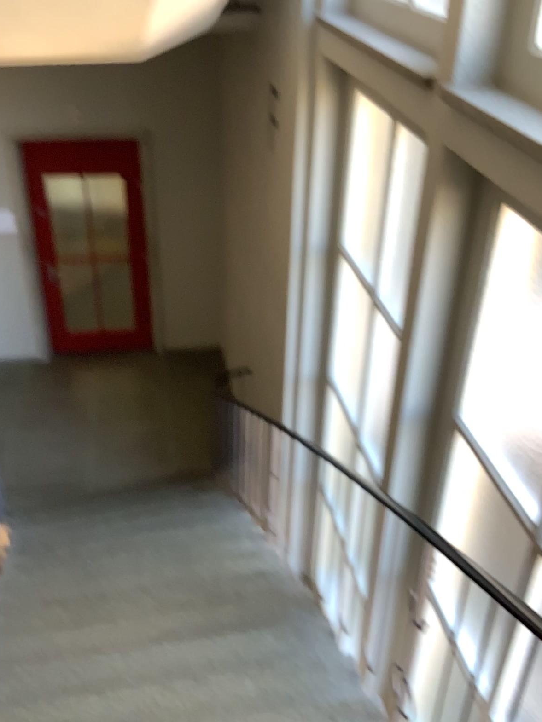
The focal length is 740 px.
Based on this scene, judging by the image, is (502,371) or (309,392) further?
(309,392)

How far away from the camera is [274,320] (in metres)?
4.95

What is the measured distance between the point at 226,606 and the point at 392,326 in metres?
1.57

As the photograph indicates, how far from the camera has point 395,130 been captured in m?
3.22

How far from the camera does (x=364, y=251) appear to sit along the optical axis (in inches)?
147

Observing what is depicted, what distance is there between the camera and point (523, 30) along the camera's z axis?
84.0 inches

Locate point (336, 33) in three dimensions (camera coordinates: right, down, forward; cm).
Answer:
(31, -153, 345)

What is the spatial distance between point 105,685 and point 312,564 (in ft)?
3.92

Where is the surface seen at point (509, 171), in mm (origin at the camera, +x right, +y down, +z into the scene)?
(628, -499, 1940)

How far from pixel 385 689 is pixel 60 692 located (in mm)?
1282

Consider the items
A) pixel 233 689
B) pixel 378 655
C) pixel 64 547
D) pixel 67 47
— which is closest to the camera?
pixel 233 689

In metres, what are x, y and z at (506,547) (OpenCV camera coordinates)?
(0.81, 0.64, 2.56)

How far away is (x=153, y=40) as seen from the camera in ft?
12.5

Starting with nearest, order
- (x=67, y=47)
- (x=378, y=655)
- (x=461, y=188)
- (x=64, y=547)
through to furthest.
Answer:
(x=461, y=188) < (x=378, y=655) < (x=67, y=47) < (x=64, y=547)

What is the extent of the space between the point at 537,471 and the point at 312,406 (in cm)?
262

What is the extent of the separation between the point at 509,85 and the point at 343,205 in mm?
1871

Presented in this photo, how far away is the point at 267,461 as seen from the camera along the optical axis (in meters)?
4.65

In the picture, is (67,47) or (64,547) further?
(64,547)

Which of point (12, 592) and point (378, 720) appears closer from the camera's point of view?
point (378, 720)

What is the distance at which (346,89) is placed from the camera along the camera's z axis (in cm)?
375

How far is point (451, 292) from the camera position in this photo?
8.55 ft

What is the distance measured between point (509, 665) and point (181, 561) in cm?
221

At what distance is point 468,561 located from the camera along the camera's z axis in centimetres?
271
